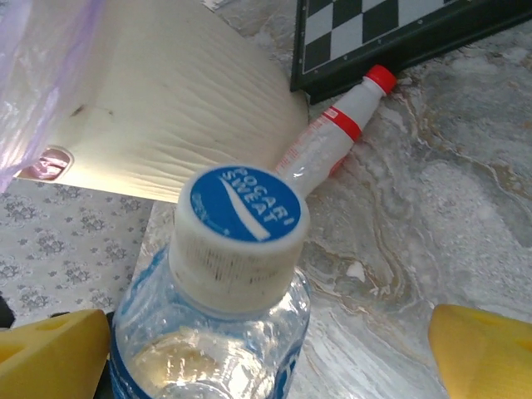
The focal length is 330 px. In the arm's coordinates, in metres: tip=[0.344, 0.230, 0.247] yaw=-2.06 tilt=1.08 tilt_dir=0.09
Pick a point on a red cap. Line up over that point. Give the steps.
Red cap: pixel (381, 79)
Spot straight below the gripper: (270, 322)
Error right in the picture ~ -0.032 m, after correcting for the viewing angle (in raw pixels, the point is right of the landing spot)
Error up in the picture ~ 0.234 m
Picture right, in the arm's axes = (cos(yaw), sin(yaw)) = (cos(-2.06), sin(-2.06)) = (-0.470, -0.883)
Picture up, in the arm's axes = (-sin(yaw), cos(yaw)) = (0.883, -0.470)
Move = error right * picture right + error up * picture up = -0.032 * (-0.470, -0.883) + 0.234 * (0.883, -0.470) = (0.222, -0.082) m
Goal = tip + move = (0.344, 0.230) + (0.222, -0.082) = (0.566, 0.148) m
Length of the move = sqrt(0.222**2 + (-0.082)**2) = 0.237 m
Lined up already (within 0.02 m)? 0.237 >= 0.02, so no
